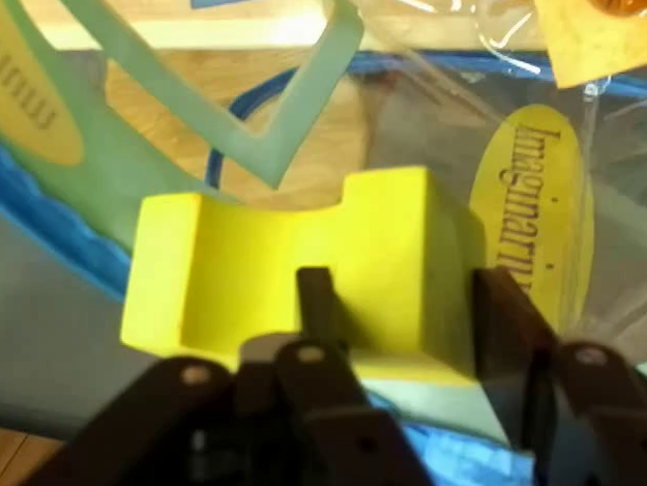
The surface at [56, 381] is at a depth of 232.9 centimetres.
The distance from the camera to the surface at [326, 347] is 12.7 centimetres.
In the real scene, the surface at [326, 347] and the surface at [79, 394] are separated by 238.6 centimetres, point to point.
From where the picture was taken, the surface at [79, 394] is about 233.9 centimetres away.
